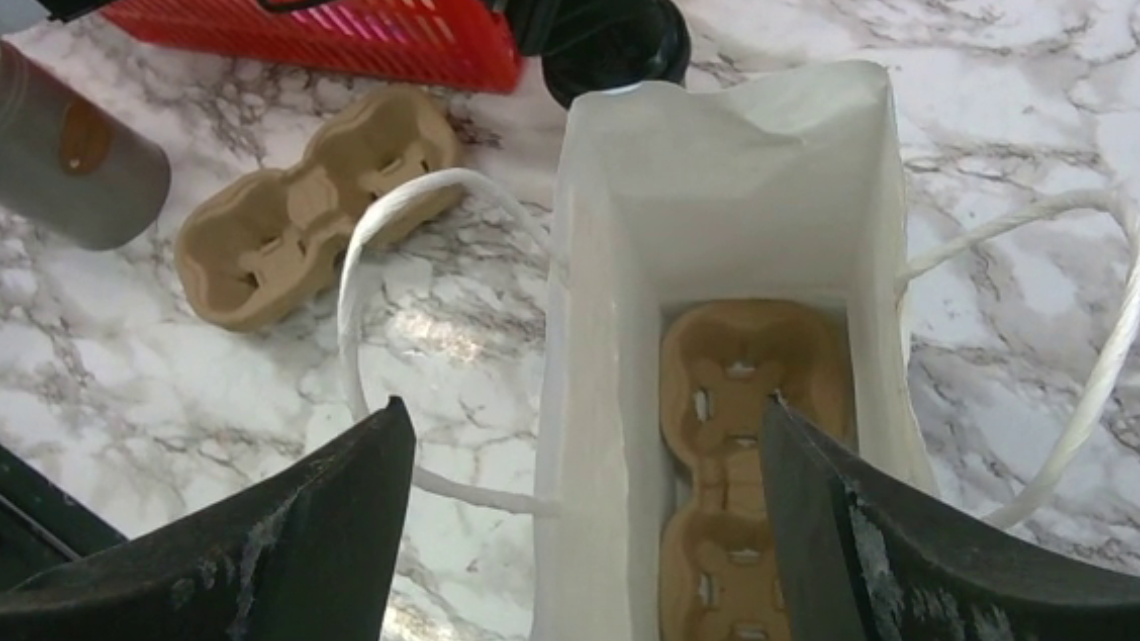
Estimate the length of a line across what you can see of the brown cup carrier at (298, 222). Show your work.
Physical span: about 21.5 cm
Endpoints: (188, 297), (447, 124)
Apparent span = sqrt((447 - 188)^2 + (297 - 124)^2) = 311 px
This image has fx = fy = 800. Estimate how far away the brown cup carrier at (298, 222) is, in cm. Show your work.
Distance from the camera = focal length * physical span / apparent span = 800 * 21.5 / 311 = 55.3 cm
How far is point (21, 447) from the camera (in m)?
0.608
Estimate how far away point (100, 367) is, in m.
0.617
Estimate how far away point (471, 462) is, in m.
0.527
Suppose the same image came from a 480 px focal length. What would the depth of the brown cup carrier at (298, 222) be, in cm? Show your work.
Distance from the camera = focal length * physical span / apparent span = 480 * 21.5 / 311 = 33.2 cm
